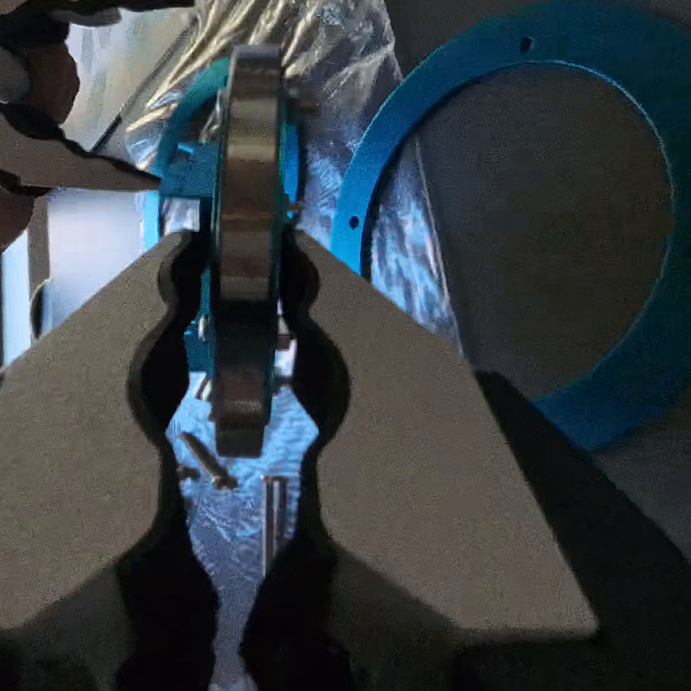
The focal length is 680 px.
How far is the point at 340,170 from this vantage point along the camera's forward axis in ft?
0.765

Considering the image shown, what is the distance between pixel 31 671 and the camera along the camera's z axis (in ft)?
0.191

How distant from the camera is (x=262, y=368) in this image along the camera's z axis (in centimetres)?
12.5

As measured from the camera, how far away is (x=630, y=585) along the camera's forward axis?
74mm

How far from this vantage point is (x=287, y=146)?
0.248m

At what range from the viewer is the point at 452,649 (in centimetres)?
6.6

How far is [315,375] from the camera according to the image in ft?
0.334
